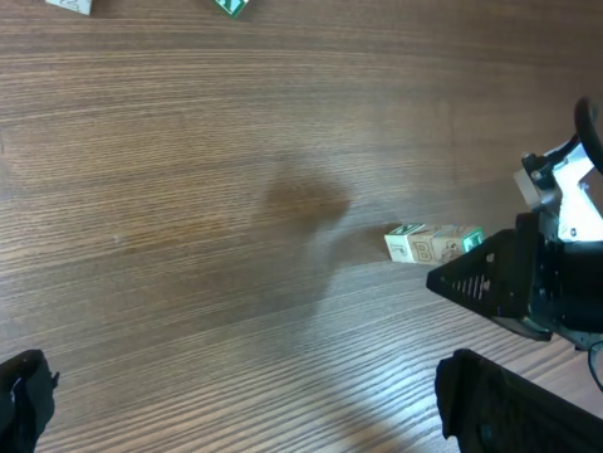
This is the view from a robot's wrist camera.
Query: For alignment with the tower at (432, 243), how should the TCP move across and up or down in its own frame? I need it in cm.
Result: Right 16.4 cm / down 10.2 cm.
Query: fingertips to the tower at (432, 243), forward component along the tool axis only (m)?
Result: 0.252 m.
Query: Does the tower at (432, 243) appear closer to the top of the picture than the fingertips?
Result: Yes.
